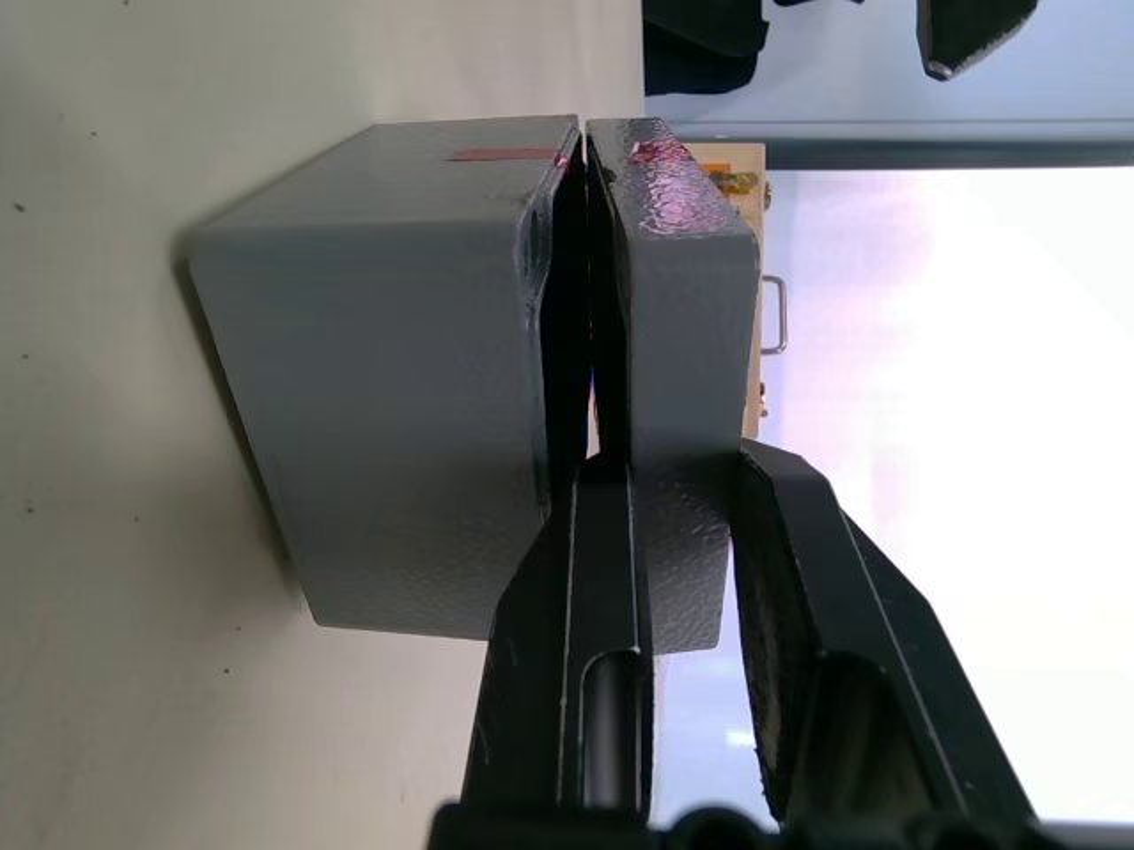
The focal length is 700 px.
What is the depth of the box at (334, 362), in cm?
8.7
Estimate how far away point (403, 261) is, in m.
0.079
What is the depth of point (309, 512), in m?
0.100
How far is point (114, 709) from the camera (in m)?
0.079
